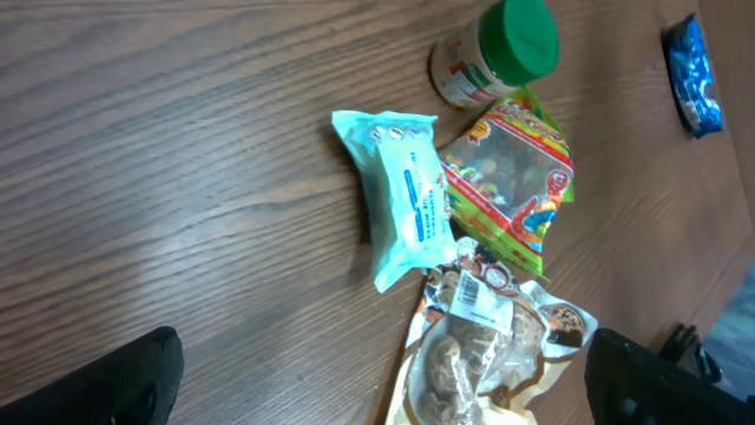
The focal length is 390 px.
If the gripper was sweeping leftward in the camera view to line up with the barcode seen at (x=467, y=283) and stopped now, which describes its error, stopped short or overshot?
Overshot
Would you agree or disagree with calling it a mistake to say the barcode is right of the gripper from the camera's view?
Disagree
